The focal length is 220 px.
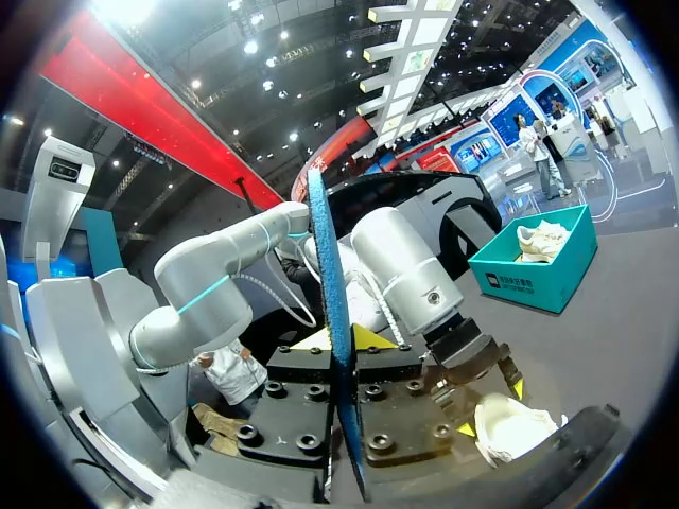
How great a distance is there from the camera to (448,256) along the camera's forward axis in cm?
266.9

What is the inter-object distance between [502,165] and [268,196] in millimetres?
7060

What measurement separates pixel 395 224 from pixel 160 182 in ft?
21.529

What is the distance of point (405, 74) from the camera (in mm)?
5008

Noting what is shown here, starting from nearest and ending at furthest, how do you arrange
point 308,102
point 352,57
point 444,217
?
point 444,217 < point 352,57 < point 308,102

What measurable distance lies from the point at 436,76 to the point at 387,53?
7.266 feet

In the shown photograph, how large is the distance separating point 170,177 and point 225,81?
2.931m

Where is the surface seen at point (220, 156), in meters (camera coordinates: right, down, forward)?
(-3.167, -2.248, 4.793)

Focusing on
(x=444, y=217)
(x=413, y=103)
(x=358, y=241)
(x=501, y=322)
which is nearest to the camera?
(x=358, y=241)

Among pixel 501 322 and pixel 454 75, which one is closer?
pixel 501 322

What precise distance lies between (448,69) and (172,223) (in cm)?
1002.8

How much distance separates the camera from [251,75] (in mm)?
3505

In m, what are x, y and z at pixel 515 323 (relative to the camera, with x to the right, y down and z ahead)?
(0.440, 0.205, 0.429)

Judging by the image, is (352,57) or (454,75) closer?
(352,57)

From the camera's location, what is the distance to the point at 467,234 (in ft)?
2.964

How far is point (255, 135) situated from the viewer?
516.2 cm

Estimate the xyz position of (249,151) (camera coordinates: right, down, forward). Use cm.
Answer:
(-265.0, -262.0, 552.8)

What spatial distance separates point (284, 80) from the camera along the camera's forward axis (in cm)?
404.6

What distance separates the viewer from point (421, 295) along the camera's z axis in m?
0.268

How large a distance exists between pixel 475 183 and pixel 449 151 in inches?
162.49

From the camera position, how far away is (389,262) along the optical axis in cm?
29.5

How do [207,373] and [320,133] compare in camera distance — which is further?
[320,133]

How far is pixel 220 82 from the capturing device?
3214 mm
